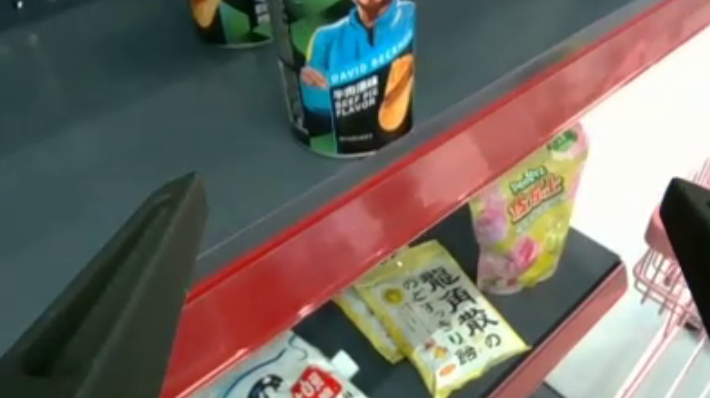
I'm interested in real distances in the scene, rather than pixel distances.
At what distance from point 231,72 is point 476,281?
1.560 feet

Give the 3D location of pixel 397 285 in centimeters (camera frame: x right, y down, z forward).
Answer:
(5.4, 10.8, 72.1)

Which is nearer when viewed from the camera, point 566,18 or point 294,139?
point 294,139

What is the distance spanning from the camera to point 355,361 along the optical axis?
2.222 ft

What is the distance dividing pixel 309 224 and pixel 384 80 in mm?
74

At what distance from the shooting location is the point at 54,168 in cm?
31.5

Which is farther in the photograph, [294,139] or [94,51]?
[94,51]

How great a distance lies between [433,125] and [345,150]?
0.167 feet

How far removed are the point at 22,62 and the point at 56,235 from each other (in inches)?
7.37

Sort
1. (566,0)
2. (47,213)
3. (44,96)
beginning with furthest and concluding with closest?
(566,0)
(44,96)
(47,213)

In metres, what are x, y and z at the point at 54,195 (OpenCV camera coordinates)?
(-0.146, -0.001, 0.298)

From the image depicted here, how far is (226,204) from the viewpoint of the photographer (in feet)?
0.913

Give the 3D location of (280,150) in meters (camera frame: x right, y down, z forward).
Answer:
(-0.038, -0.024, 0.306)

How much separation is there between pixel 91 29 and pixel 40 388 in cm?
40.7

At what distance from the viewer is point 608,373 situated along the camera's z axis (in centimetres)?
111.3

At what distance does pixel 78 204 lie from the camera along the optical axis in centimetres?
29.0

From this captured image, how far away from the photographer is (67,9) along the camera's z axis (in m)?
0.456

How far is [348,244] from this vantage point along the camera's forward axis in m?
0.284

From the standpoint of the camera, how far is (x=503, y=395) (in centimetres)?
65.0

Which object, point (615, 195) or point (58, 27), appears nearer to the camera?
point (58, 27)

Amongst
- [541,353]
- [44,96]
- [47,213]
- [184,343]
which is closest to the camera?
[184,343]

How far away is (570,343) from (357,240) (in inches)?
21.04

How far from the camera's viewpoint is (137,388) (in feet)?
0.319
